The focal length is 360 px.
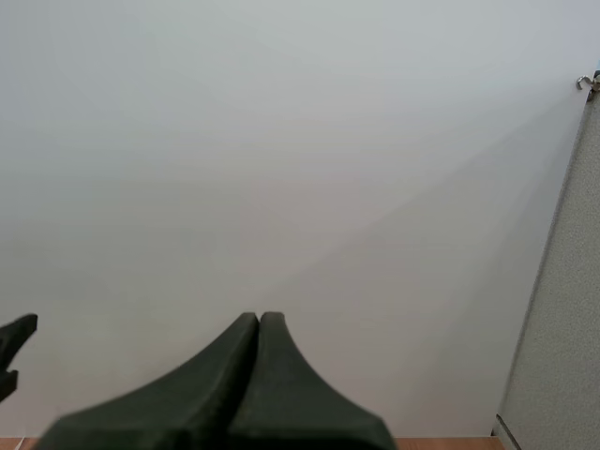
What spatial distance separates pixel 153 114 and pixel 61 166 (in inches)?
5.83

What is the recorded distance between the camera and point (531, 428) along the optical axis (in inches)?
23.01

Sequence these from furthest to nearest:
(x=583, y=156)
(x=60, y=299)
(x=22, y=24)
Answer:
1. (x=60, y=299)
2. (x=583, y=156)
3. (x=22, y=24)

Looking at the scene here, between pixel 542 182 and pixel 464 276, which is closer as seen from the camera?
pixel 542 182

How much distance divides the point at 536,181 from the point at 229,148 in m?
0.432

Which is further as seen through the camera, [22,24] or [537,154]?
[537,154]

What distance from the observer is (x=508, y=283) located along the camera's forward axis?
56.7 cm

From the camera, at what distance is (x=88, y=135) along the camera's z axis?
0.470 metres

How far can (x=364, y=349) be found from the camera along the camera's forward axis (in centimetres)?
60.7

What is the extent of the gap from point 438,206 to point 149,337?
1.625 feet

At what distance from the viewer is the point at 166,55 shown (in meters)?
0.440

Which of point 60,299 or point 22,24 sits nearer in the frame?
point 22,24

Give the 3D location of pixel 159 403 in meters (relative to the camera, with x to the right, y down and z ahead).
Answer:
(-0.023, 0.028, 0.057)

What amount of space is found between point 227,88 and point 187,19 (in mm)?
88

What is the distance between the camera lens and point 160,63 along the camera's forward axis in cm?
44.2

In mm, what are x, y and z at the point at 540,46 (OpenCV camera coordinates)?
(298, -228, 450)

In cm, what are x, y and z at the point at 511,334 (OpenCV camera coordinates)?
(34.9, 17.6, 60.2)

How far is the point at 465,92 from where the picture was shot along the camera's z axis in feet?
1.526

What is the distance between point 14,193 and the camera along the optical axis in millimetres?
495

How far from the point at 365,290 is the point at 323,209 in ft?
0.486

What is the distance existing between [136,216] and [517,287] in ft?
1.927

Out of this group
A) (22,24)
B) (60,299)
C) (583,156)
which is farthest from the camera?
(60,299)

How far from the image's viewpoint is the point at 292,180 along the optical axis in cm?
49.9
